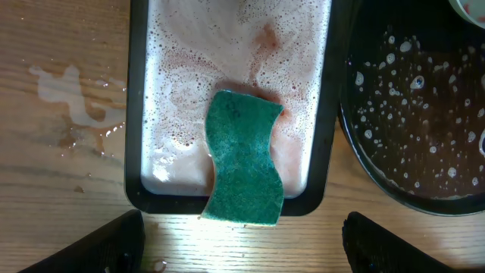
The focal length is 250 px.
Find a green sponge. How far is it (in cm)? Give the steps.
Pixel: (244, 158)
Edge pixels: (241, 223), (247, 94)
Apparent span = sqrt((247 - 241)^2 + (223 - 94)^2) = 129 px
Real span: about 11.9 cm
Depth = focal length * real span / apparent span = 250 * 11.9 / 129 = 23.1 cm
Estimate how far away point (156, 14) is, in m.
0.225
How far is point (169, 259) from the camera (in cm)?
27.2
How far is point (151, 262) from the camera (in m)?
0.269
